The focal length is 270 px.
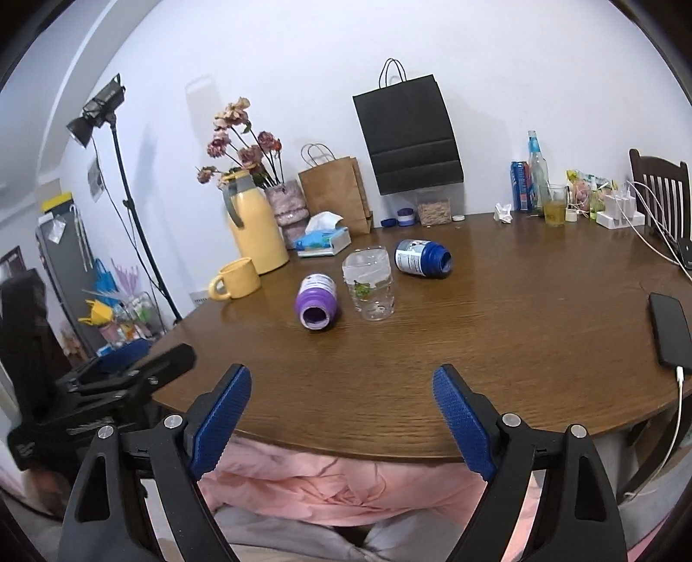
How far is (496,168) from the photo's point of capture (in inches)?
26.79

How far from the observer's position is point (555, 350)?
222 mm

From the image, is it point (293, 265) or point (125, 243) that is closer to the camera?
point (293, 265)

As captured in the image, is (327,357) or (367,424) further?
(327,357)

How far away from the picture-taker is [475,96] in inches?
22.84

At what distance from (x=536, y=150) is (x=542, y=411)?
790 millimetres

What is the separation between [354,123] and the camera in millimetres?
746

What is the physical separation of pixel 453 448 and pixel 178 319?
1.155 m

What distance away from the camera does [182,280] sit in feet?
4.593

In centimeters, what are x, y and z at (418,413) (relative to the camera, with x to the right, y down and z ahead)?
(7.2, 11.3, 22.6)

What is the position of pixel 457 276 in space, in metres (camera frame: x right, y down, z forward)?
(0.200, -0.028, 0.435)

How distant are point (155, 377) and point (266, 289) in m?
0.524

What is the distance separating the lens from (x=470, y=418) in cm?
7.6

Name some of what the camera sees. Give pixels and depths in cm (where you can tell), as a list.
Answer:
- clear plastic cup (370, 283)
- blue bottle (422, 258): 42.9 cm
- black phone (671, 329)
- purple bottle (318, 301): 38.0 cm

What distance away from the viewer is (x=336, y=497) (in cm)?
24.0

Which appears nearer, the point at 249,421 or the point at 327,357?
the point at 249,421

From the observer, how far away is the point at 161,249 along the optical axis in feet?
4.388

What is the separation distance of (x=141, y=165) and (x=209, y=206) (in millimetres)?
631
